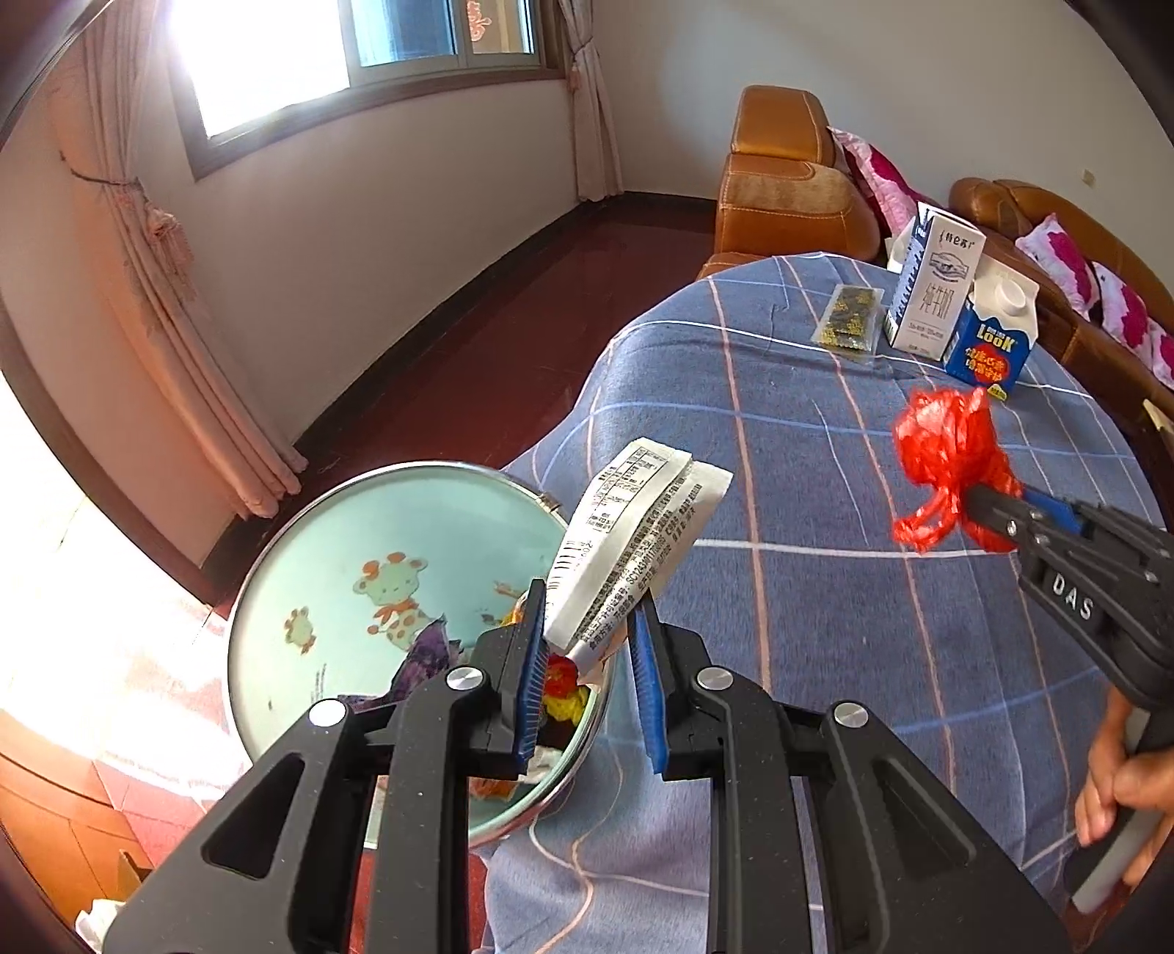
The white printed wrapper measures 31 mm across.
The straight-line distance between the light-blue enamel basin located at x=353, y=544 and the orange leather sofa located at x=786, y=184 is 1160 mm.
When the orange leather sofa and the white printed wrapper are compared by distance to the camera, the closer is the white printed wrapper.
